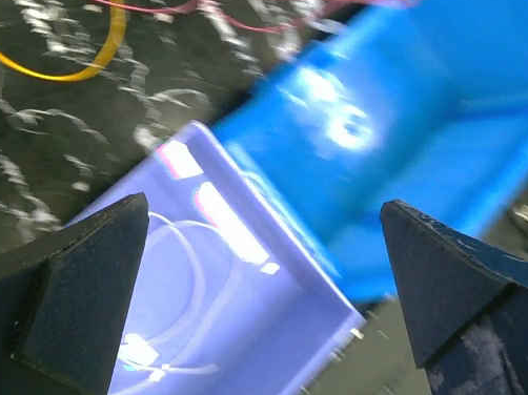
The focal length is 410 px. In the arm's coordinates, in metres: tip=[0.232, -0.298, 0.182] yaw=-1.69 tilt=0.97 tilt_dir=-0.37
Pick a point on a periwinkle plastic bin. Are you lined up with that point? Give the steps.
Periwinkle plastic bin: pixel (237, 319)
Spot straight below the gripper: (196, 193)
Error right in the image ≈ 0.034 m
Error up in the image ≈ -0.098 m
Image right, in the arm's axes = (cos(yaw), sin(yaw)) = (cos(-1.69), sin(-1.69)) = (-0.119, -0.993)
Image up, in the arm's axes = (-sin(yaw), cos(yaw)) = (0.993, -0.119)
Move = error right × image right + error up × image up = 0.034 × (-0.119, -0.993) + (-0.098) × (0.993, -0.119) = (-0.101, -0.022) m
New position = tip + move = (0.232, -0.298) + (-0.101, -0.022) = (0.131, -0.320) m
Distance to move = √((-0.101)² + (-0.022)²) = 0.103 m
Lined up (within 0.02 m)? 0.103 ≥ 0.02, so no
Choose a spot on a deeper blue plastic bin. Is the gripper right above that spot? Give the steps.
Deeper blue plastic bin: pixel (441, 102)
Spot straight below the gripper: (196, 193)
Error right in the image ≈ 0.227 m
Error up in the image ≈ 0.085 m
Image right, in the arm's axes = (cos(yaw), sin(yaw)) = (cos(-1.69), sin(-1.69)) = (-0.119, -0.993)
Image up, in the arm's axes = (-sin(yaw), cos(yaw)) = (0.993, -0.119)
Move = error right × image right + error up × image up = 0.227 × (-0.119, -0.993) + 0.085 × (0.993, -0.119) = (0.057, -0.236) m
New position = tip + move = (0.232, -0.298) + (0.057, -0.236) = (0.289, -0.534) m
Distance to move = √(0.057² + (-0.236)²) = 0.243 m
Lined up (within 0.02 m)? 0.243 ≥ 0.02, so no
